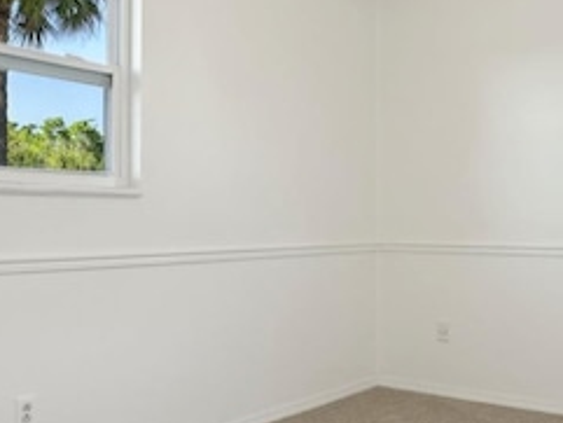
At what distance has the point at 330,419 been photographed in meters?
3.65

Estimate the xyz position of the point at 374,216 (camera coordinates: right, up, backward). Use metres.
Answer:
(0.60, -0.03, -4.40)

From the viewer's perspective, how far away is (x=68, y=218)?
2.95 metres

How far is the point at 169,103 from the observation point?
129 inches

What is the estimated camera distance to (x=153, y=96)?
127 inches

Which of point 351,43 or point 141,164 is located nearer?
point 141,164

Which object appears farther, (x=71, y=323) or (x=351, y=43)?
(x=351, y=43)

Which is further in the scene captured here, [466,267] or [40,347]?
[466,267]

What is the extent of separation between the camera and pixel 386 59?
4376 millimetres

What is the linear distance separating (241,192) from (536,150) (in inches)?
62.2

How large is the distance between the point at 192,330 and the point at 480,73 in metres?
2.10

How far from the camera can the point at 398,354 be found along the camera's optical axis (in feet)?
14.0

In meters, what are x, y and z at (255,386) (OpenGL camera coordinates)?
(-0.11, -0.88, -3.62)

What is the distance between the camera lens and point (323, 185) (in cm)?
406

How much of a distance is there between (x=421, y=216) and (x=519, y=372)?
1.08 m

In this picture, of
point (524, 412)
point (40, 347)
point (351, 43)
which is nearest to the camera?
point (40, 347)

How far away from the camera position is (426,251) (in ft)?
13.6

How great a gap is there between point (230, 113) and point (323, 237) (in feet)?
3.06

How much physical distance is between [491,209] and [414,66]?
1.01 metres

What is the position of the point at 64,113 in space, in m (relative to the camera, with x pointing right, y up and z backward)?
(-0.84, 0.39, -3.07)

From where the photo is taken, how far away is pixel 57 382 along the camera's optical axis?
2.89 metres

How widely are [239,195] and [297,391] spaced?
3.66 feet

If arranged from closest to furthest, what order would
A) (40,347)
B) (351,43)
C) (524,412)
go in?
1. (40,347)
2. (524,412)
3. (351,43)
